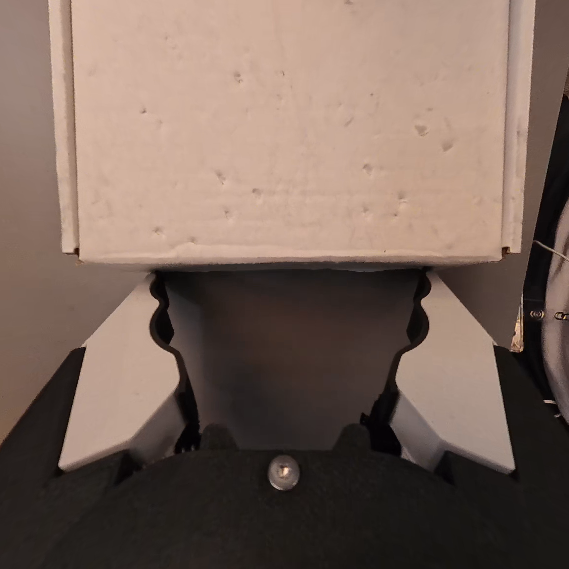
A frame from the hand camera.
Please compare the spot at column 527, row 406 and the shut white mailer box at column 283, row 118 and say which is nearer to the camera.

The spot at column 527, row 406.

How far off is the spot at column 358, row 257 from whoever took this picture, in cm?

9.2 centimeters.

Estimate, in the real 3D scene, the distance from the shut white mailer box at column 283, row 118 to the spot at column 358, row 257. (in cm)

5.2 centimeters.

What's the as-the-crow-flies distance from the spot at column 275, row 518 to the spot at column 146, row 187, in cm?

9.6 centimeters.

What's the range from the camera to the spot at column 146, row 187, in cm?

9.2 centimeters.

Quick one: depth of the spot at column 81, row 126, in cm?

9.2 centimeters.

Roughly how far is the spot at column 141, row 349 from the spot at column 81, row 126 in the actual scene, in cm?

7.6 centimeters.

